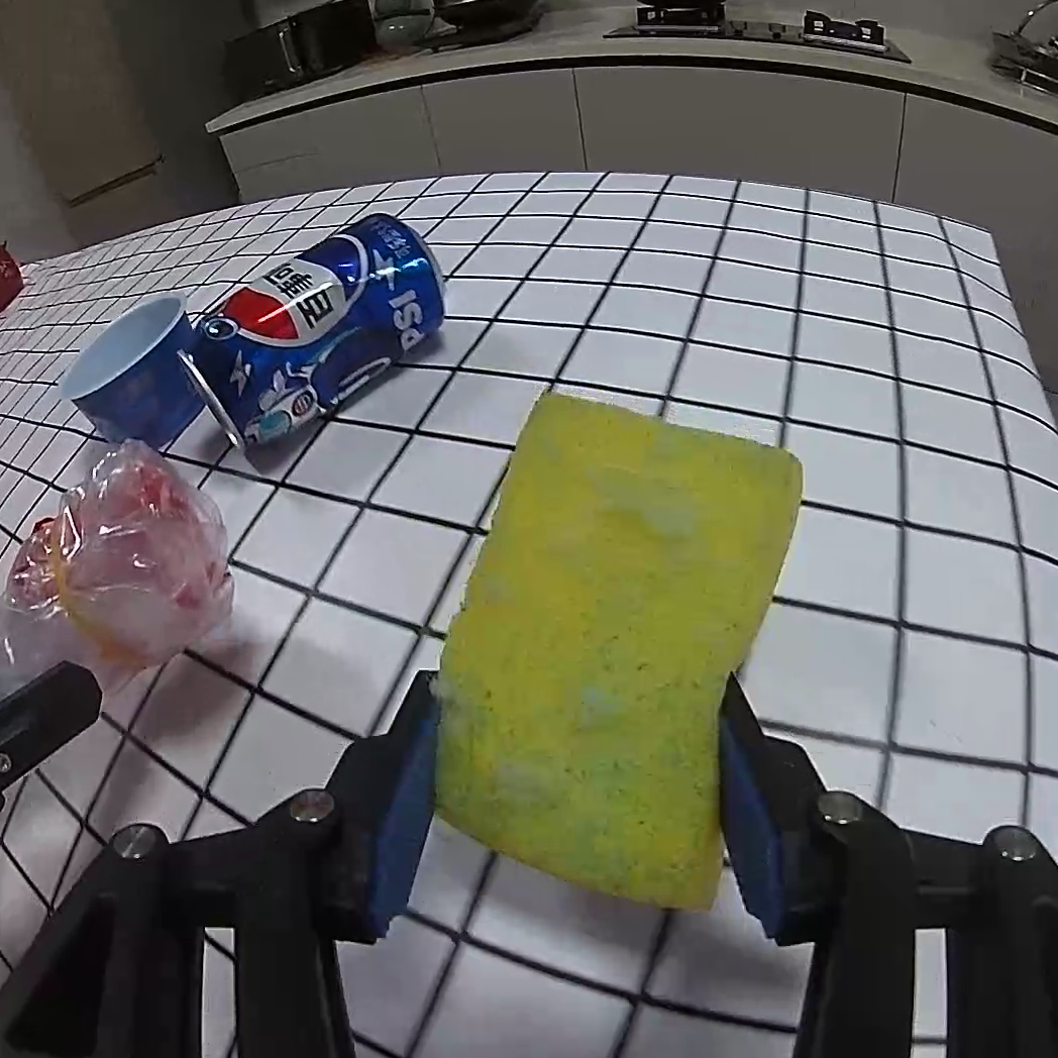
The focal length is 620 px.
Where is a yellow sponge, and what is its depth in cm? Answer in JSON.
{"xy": [615, 630], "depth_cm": 11.1}
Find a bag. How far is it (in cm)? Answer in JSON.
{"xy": [119, 577], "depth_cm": 12.9}
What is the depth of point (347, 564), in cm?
20.1
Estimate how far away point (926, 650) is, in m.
0.157
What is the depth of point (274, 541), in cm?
21.2
